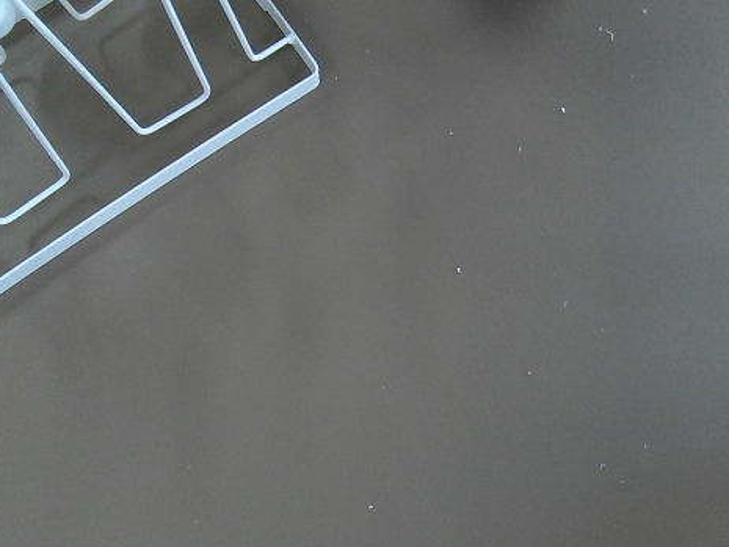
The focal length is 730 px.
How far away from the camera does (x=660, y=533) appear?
0.368 metres

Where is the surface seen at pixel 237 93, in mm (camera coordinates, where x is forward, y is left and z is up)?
(412, 71, 100)

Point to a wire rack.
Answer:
(68,113)

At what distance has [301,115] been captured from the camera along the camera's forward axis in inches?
16.15

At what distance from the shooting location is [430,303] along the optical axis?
1.279 feet

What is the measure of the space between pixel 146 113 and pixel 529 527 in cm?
30.1

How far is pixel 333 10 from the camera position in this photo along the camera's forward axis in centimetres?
42.4

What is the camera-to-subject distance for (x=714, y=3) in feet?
1.417

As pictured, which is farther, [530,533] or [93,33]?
[93,33]

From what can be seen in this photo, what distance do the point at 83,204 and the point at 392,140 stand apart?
171mm

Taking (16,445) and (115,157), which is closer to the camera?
(16,445)

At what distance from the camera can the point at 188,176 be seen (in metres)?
0.401

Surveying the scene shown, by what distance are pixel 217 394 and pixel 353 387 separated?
0.071m

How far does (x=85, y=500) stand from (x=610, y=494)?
0.268 m

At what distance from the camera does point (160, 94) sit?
41.0 cm

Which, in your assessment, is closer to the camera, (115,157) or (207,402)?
(207,402)

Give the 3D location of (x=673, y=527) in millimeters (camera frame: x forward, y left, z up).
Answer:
(369, -159, -131)

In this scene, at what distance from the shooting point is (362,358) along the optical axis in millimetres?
383
